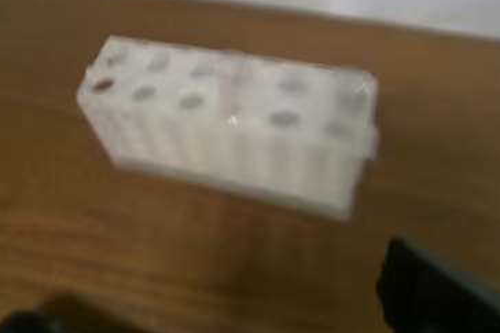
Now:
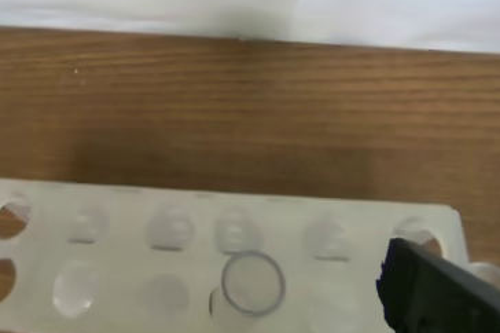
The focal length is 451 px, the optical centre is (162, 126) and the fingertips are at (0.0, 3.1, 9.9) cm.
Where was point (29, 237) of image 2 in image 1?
[124, 67]
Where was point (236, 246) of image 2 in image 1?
[238, 82]
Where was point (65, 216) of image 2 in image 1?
[146, 60]
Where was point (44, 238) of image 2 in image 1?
[132, 69]
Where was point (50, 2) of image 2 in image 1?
out of view
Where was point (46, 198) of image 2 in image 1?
[137, 50]
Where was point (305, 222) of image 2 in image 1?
[283, 76]
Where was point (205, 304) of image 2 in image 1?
[214, 107]
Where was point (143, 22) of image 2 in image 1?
out of view
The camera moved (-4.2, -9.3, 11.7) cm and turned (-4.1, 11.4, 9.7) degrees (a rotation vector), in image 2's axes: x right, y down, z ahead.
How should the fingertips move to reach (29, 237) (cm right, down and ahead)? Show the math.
In image 1: (124, 67)
Lens distortion: small
With the camera's turn undone = (124, 67) rotated by (4.1, -11.4, -9.7) degrees = (17, 46)
Parallax in y = 46 - 237 = -191 px
Pixels from centre = 46 - 126 = -80 px
Depth = (focal length * move down - pixels from centre * move ahead) / parallax = (451 * (-9.3) - (-80) * 11.7) / (-191) = (-4194.3 - (-936)) / (-191) = -3258.3 / (-191) = 17.1 cm
Right of the camera = (x - centre x) * depth / focal length = (29 - 162) * 17.1 / 451 = -5.0 cm
Down from the camera = (y - centre y) * depth / focal length = (237 - 126) * 17.1 / 451 = 4.2 cm
Offset = (right, down, depth) - fingertips = (-5.0, 4.2, 17.1) - (0.0, 3.1, 9.9) = (-5.0, 1.1, 7.2) cm
Between the fingers? no
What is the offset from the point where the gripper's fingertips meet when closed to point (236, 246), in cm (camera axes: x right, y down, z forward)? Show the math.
In image 1: (238, 82)
Lens distortion: small
With the camera's turn undone = (238, 82) rotated by (4.1, -11.4, -9.7) degrees = (137, 45)
Parallax in y = 45 - 246 = -201 px
Pixels from centre = 45 - 126 = -81 px
Depth = (focal length * move down - pixels from centre * move ahead) / parallax = (451 * (-9.3) - (-81) * 11.7) / (-201) = (-4194.3 - (-947.7)) / (-201) = -3246.6 / (-201) = 16.2 cm
Right of the camera = (x - centre x) * depth / focal length = (236 - 162) * 16.2 / 451 = 2.7 cm
Down from the camera = (y - centre y) * depth / focal length = (246 - 126) * 16.2 / 451 = 4.3 cm
Offset = (right, down, depth) - fingertips = (2.7, 4.3, 16.2) - (0.0, 3.1, 9.9) = (2.7, 1.2, 6.3) cm
Between the fingers? no
